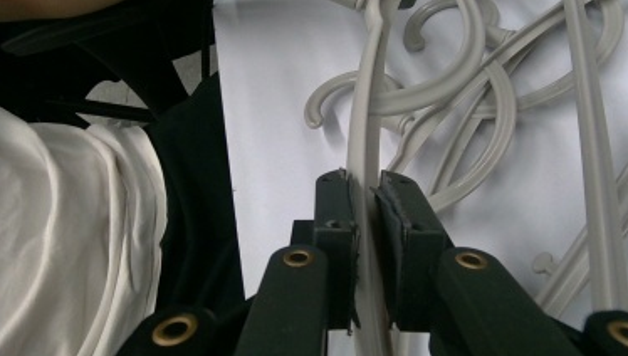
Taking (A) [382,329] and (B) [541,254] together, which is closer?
(A) [382,329]

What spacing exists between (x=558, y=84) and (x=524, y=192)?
0.068m

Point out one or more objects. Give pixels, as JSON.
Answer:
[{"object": "grey hanger", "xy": [366, 98]}]

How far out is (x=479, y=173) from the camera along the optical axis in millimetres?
191

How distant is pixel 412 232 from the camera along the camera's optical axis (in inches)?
2.92

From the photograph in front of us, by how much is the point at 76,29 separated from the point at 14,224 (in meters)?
0.203

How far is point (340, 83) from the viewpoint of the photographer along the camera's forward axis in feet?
0.893

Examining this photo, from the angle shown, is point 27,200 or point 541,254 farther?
point 27,200

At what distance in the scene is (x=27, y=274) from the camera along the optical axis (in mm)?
282

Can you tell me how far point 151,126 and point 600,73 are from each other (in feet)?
1.380

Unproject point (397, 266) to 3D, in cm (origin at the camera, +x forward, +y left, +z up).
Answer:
(8.0, -1.8, -1.9)

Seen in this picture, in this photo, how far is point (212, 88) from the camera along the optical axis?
0.414 m

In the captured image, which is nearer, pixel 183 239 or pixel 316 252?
pixel 316 252

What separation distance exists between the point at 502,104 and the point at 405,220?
158 millimetres

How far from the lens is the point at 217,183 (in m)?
0.362

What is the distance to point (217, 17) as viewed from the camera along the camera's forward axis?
1.255 feet

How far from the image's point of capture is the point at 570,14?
215 millimetres

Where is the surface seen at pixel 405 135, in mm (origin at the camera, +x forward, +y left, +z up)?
(216, -55, 26)
